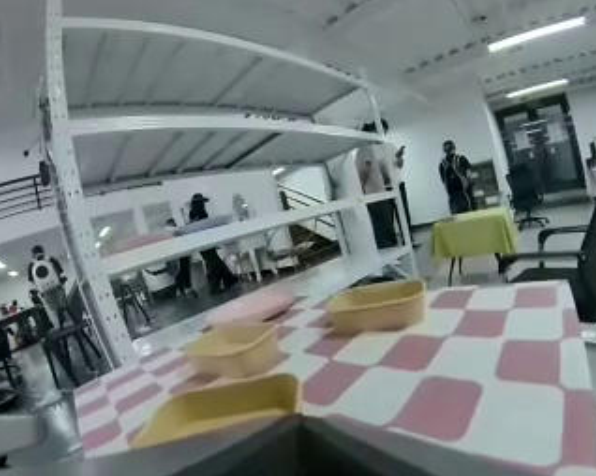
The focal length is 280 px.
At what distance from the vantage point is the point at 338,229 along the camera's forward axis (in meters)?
2.48

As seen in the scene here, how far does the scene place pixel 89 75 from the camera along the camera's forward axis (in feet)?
3.35

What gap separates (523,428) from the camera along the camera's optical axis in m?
0.15

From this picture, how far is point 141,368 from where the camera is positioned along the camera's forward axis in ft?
1.76

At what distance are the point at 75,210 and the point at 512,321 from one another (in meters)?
0.99

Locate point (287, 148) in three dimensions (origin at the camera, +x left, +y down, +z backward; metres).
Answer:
(0.063, -0.539, -1.703)

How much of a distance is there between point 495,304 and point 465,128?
5528mm

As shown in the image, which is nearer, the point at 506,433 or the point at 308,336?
the point at 506,433

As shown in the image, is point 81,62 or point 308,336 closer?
point 308,336

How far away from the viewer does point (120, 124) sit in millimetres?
802

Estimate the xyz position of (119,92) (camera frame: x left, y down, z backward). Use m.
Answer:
(0.887, -0.749, -1.245)

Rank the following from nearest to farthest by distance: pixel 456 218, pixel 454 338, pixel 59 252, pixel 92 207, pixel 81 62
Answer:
pixel 454 338
pixel 81 62
pixel 456 218
pixel 59 252
pixel 92 207

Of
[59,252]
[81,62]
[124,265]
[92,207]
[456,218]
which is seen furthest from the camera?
[92,207]

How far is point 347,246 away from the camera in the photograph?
2466 millimetres

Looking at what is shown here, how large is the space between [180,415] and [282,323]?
13.30 inches

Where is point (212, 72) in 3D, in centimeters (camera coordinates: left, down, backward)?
(44.2, -87.5, -138.5)

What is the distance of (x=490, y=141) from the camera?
4.47 m

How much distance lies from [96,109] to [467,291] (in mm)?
1757

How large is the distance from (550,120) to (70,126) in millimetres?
6941

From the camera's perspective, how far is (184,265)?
5.19 m

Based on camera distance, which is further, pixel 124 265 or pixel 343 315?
pixel 124 265

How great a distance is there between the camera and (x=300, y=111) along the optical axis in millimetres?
2264

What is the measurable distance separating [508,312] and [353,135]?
5.260 ft
